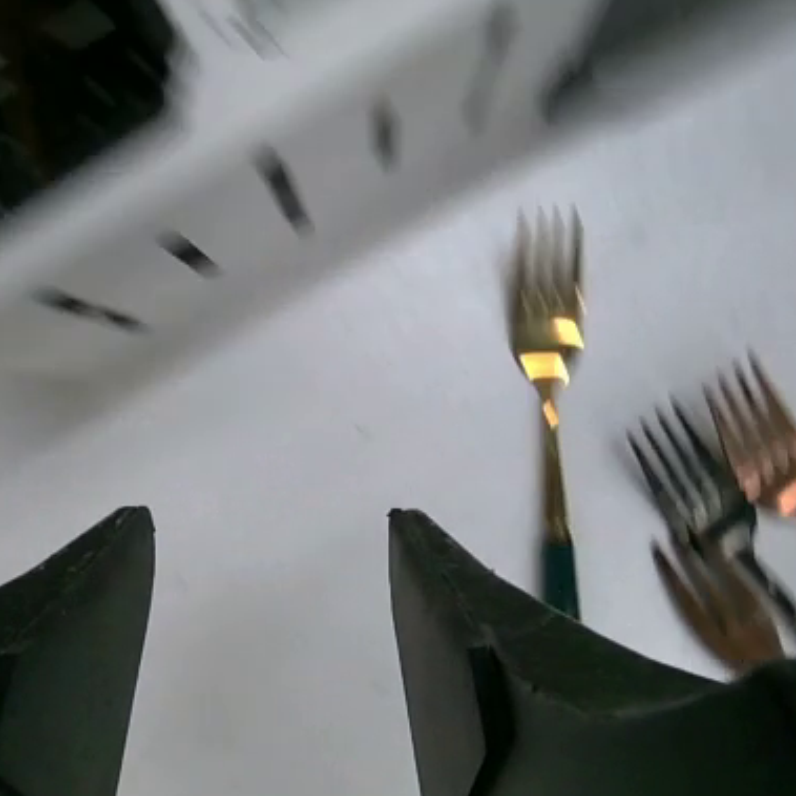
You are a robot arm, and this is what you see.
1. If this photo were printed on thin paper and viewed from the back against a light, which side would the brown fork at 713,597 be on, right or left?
left
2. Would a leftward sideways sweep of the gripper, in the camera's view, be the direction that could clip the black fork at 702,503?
no
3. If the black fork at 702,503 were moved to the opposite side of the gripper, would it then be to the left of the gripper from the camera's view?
yes
